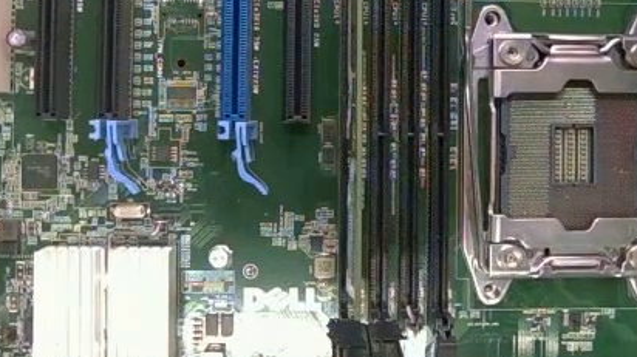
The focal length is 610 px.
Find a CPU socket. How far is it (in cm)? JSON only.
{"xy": [577, 189], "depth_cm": 21.1}
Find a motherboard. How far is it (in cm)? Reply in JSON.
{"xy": [302, 31], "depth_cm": 20.9}
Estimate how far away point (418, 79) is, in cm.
21.1
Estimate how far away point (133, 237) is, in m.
0.207
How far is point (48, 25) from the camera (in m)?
0.204
